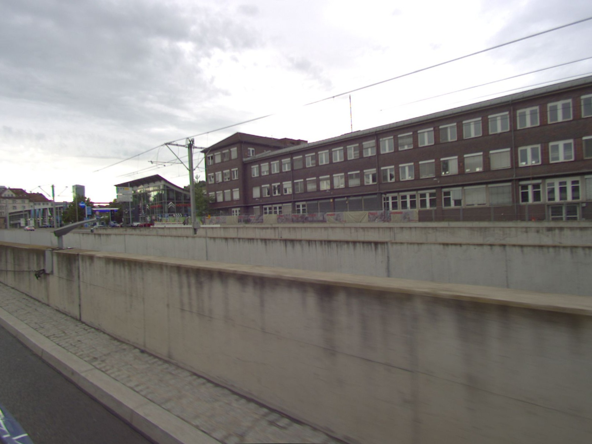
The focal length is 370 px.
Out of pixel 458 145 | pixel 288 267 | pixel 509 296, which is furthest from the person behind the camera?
pixel 458 145

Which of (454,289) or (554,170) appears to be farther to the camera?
(554,170)

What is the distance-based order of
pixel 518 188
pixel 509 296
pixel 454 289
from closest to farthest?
pixel 509 296, pixel 454 289, pixel 518 188

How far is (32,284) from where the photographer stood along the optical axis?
6790 millimetres

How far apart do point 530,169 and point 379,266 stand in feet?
113

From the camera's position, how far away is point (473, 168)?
140 feet

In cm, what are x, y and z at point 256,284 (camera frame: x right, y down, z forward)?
(-177, 271, 1648)

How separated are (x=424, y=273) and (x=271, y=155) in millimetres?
54859

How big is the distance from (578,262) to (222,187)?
2660 inches

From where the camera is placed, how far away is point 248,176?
68.7 metres

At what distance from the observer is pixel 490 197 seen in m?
41.5

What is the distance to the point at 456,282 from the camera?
1092 cm

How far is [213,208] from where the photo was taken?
75095 mm

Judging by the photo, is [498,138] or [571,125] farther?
[498,138]

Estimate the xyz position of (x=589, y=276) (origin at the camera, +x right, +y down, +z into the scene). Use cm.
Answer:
(690, 125, 897)

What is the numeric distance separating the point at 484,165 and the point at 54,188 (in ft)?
193

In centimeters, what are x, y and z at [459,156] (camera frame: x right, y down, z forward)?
(1884, -736, 4343)

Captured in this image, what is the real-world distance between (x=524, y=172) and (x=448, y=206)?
8390 millimetres

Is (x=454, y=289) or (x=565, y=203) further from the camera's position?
(x=565, y=203)

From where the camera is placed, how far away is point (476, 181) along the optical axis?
139ft

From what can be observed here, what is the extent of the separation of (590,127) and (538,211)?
862 cm

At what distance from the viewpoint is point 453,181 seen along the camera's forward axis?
43.9 meters

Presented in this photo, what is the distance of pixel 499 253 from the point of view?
10.2m
